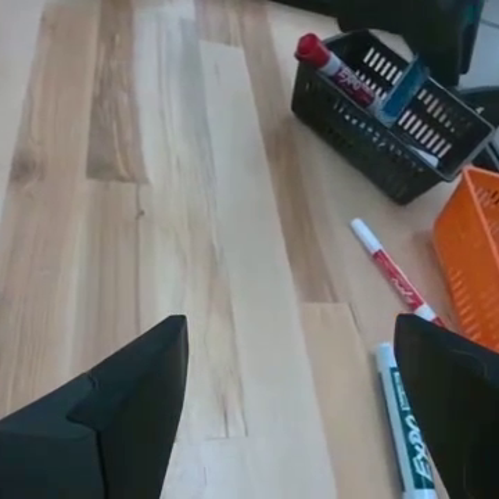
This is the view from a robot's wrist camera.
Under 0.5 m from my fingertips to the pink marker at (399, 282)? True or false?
true
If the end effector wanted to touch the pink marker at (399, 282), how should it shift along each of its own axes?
right: 0.095 m, down: 0.074 m and forward: 0.191 m
